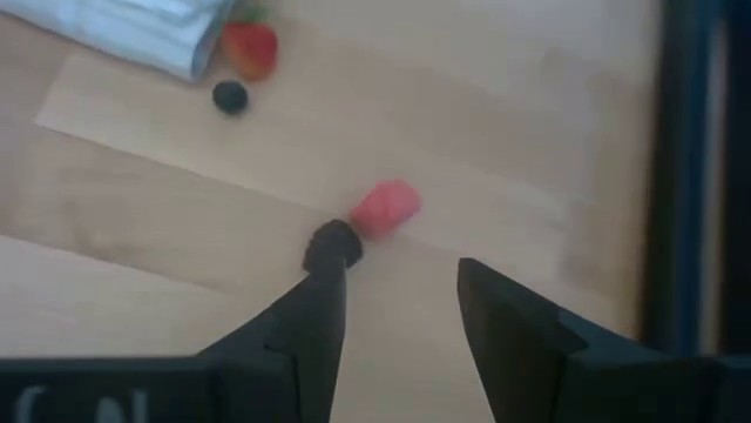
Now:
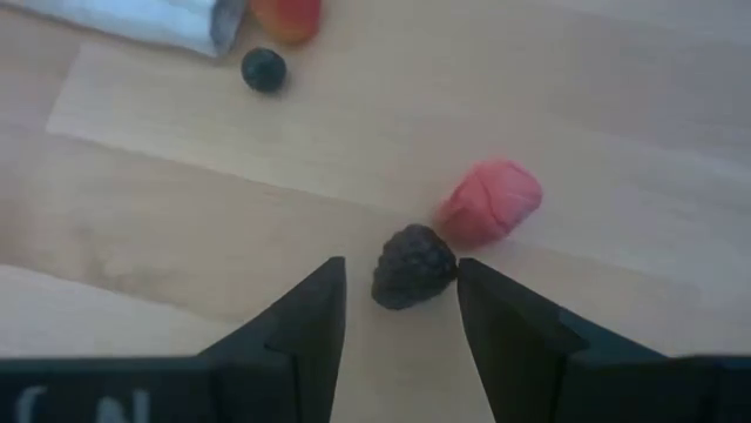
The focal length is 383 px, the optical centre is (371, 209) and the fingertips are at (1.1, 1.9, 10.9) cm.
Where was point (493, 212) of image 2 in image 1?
[389, 215]
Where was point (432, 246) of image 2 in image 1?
[348, 235]
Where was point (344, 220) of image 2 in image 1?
[284, 213]
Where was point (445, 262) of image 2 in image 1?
[356, 247]
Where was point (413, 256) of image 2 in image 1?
[334, 241]
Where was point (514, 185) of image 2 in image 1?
[401, 196]
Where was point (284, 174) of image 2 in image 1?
[241, 177]
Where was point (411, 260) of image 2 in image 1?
[333, 244]
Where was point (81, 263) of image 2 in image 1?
[71, 237]
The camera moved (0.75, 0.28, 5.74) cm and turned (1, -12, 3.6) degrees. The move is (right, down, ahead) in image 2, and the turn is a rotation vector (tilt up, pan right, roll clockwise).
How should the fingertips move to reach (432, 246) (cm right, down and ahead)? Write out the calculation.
Same point in image 1: (348, 235)
Lens distortion: small
Without the rotation = (348, 235) rotated by (-1, 12, -3.6) degrees = (431, 241)
Disparity in y = 241 - 246 = -5 px, too small to triangulate
Estimated depth ≈ 11.5 cm
Right of the camera = (x - centre x) * depth / focal length = (432 - 371) * 11.5 / 383 = 1.8 cm
Down from the camera = (y - centre y) * depth / focal length = (246 - 209) * 11.5 / 383 = 1.1 cm
From the fingertips = (right, down, depth) - fingertips = (1.8, 1.1, 11.5) - (1.1, 1.9, 10.9) = (0.7, -0.8, 0.6) cm
Between the fingers? maybe
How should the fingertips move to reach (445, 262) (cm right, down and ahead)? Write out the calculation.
Same point in image 1: (356, 247)
Lens distortion: small
Without the rotation = (356, 247) rotated by (-1, 12, -3.6) degrees = (440, 253)
Disparity in y = 253 - 262 = -9 px, too small to triangulate
Estimated depth ≈ 11.5 cm
Right of the camera = (x - centre x) * depth / focal length = (445 - 371) * 11.5 / 383 = 2.2 cm
Down from the camera = (y - centre y) * depth / focal length = (262 - 209) * 11.5 / 383 = 1.6 cm
From the fingertips = (right, down, depth) - fingertips = (2.2, 1.6, 11.5) - (1.1, 1.9, 10.9) = (1.1, -0.3, 0.6) cm
Between the fingers? maybe
